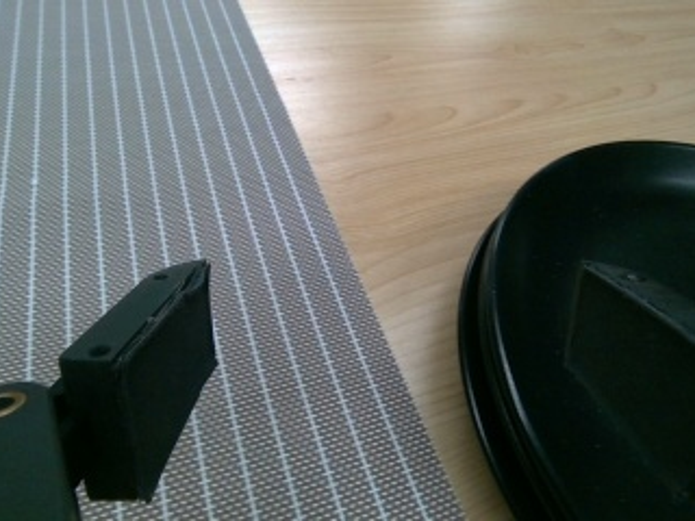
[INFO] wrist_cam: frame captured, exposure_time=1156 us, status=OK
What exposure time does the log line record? 1156 us
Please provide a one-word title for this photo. Tableware
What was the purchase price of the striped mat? The price of the mat cannot be determined from the photo.
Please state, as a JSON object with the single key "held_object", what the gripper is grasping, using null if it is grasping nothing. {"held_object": null}
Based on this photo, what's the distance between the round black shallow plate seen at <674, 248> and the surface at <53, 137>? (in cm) It comes to 30.1 cm.
